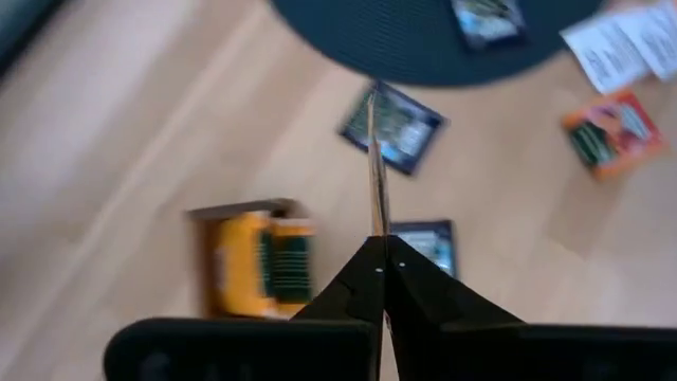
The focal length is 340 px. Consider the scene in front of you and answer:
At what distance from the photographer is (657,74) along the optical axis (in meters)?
0.308

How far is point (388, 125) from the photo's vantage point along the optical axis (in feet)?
0.988

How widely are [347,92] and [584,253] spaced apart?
0.248 metres

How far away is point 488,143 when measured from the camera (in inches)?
11.96

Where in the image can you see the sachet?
(372,159)

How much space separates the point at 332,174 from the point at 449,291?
9.15 inches

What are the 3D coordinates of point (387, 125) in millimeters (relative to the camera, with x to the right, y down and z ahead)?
(40, -60, 301)

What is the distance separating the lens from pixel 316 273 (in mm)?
283

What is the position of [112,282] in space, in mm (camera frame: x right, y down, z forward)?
(-188, 72, 278)

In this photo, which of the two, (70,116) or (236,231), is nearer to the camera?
(236,231)

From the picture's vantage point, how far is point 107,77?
30.5 centimetres

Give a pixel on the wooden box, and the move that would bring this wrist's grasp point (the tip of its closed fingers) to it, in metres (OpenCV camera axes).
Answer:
[255, 274], offset (-0.063, 0.030, 0.100)

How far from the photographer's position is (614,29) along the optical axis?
0.317m

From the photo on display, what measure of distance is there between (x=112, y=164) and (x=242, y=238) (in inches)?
6.34

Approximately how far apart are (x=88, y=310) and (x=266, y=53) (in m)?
0.264

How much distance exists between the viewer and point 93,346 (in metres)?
0.270

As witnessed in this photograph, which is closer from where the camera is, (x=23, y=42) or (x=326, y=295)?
(x=326, y=295)

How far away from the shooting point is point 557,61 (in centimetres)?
31.7
